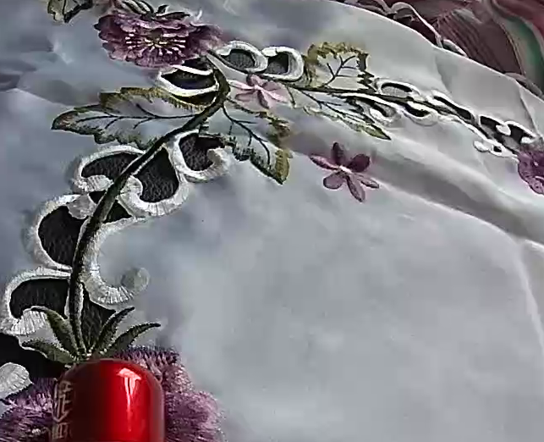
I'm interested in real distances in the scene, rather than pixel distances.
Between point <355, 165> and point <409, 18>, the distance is 20 centimeters.
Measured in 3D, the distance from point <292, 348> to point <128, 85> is 14 centimeters.
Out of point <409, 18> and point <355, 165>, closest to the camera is point <355, 165>.
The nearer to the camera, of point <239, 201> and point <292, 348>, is point <292, 348>.
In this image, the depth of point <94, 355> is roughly 13 centimeters.
